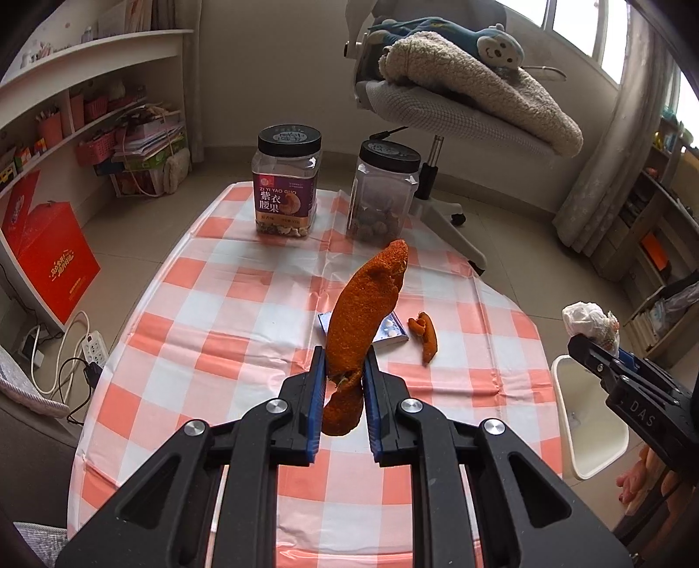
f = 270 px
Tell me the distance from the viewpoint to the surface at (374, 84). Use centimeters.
About 44.6 cm

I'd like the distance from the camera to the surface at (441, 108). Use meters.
About 0.369 m

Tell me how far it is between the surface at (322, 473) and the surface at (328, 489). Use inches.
About 0.7 in

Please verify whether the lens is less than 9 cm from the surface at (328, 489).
Nope

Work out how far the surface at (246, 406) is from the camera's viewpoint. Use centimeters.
About 25.2 cm

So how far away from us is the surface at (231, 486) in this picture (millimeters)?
About 45 mm

